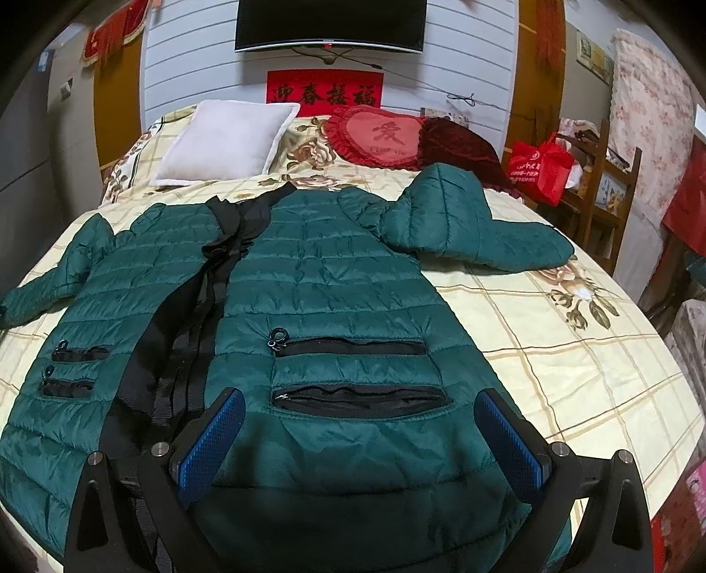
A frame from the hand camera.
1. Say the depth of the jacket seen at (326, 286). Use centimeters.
25.8 centimeters
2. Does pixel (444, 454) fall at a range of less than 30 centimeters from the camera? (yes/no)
Yes
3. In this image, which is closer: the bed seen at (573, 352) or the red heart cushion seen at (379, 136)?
The bed
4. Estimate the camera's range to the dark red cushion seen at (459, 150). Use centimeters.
98.1 centimeters
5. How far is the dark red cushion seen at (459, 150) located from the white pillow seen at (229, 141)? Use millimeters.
923 millimeters
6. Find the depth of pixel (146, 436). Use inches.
4.8 inches
